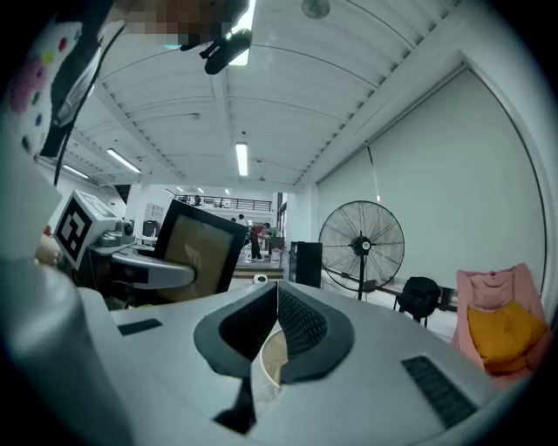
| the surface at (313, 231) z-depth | 313.6 centimetres. |
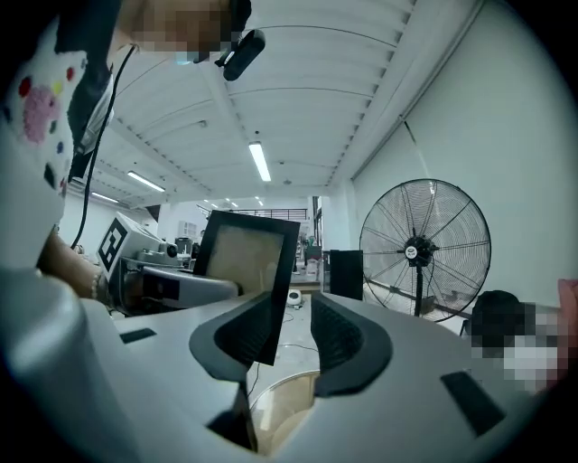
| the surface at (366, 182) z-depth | 227.0 centimetres. |
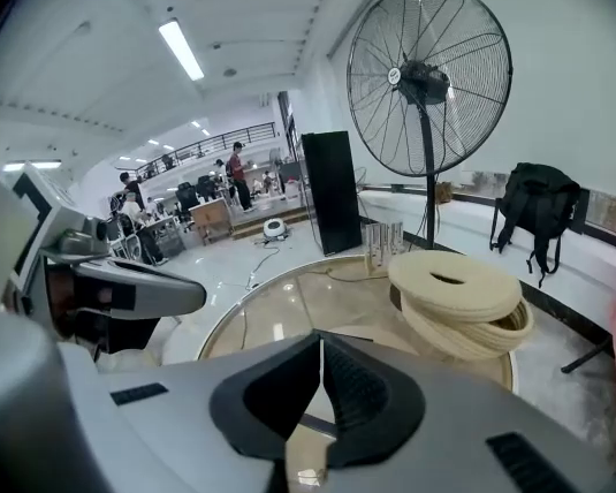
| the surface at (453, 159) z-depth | 43.6 centimetres. |
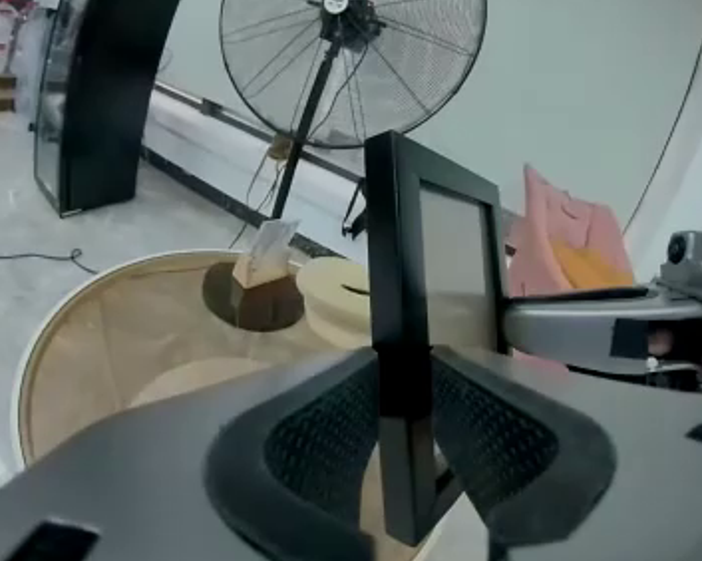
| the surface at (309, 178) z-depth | 144.5 centimetres. |
